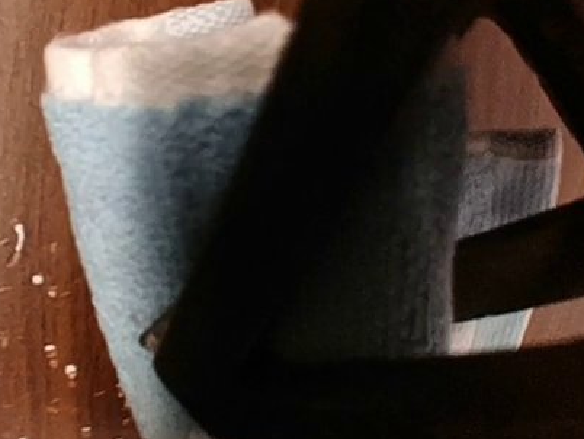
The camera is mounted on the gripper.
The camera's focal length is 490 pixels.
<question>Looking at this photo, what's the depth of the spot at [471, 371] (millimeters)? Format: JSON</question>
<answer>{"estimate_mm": 44}</answer>
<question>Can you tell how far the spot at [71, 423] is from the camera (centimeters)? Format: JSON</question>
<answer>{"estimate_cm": 9.2}</answer>
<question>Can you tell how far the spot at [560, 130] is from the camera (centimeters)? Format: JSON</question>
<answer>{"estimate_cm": 12.2}</answer>
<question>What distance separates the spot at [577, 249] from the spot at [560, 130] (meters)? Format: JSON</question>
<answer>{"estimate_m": 0.071}</answer>
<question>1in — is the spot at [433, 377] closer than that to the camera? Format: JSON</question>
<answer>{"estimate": false}</answer>
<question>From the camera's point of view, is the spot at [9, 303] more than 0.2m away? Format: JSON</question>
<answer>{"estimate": false}</answer>
